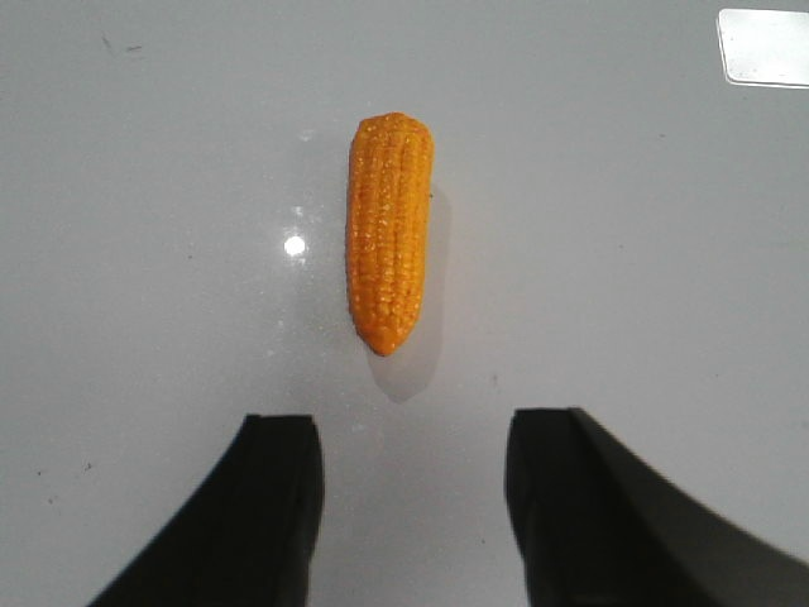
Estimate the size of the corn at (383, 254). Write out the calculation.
Actual span ≈ 13.2 cm
Endpoints: (377, 353), (394, 113)
Apparent span = √((394 - 377)² + (353 - 113)²) = 241 px
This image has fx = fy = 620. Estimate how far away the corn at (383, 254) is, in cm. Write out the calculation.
Depth = focal length × actual span / apparent span = 620 × 13.2 / 241 = 34.0 cm
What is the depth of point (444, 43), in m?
0.423
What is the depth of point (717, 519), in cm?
7.5
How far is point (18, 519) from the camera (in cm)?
29.0
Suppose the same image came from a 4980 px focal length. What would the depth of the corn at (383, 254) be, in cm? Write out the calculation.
Depth = focal length × actual span / apparent span = 4980 × 13.2 / 241 = 272.8 cm
